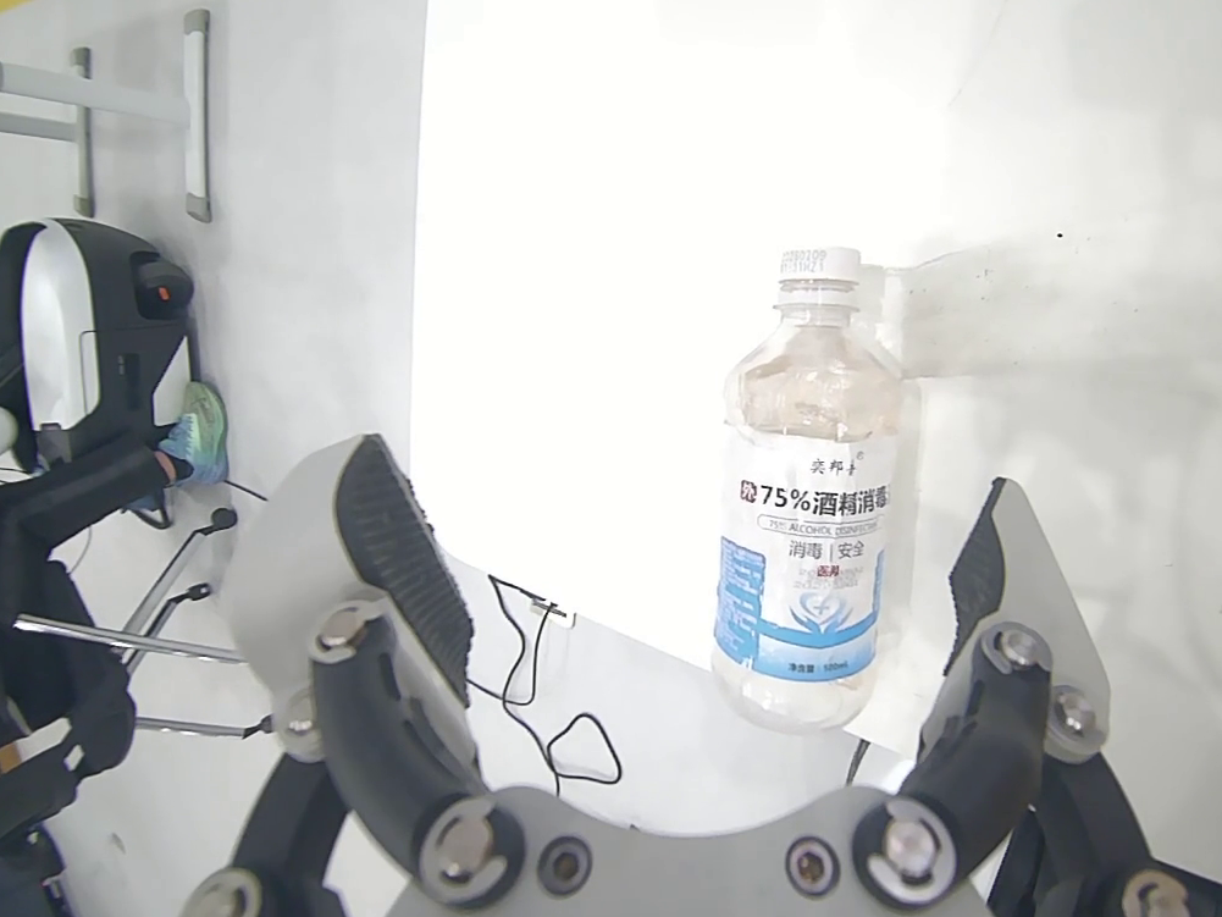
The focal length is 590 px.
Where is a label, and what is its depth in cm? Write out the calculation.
Position in the image: (807, 509)
Edges: (797, 680), (810, 438)
Span in pixels = sqrt((810 - 797)^2 + (680 - 438)^2) = 242 px
Real span ≈ 8.9 cm
Depth = focal length * real span / span in pixels = 590 * 8.9 / 242 = 21.7 cm
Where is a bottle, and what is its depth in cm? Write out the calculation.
Position in the image: (812, 402)
Edges: (795, 731), (819, 249)
Span in pixels = sqrt((819 - 795)^2 + (731 - 249)^2) = 483 px
Real span ≈ 17.4 cm
Depth = focal length * real span / span in pixels = 590 * 17.4 / 483 = 21.3 cm
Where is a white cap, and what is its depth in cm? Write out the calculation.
Position in the image: (801, 263)
Edges: (782, 261), (860, 266)
Span in pixels = sqrt((860 - 782)^2 + (266 - 261)^2) = 78 px
Real span ≈ 2.6 cm
Depth = focal length * real span / span in pixels = 590 * 2.6 / 78 = 19.7 cm
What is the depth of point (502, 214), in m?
0.303
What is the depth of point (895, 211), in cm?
22.6
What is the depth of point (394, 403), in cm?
122.7
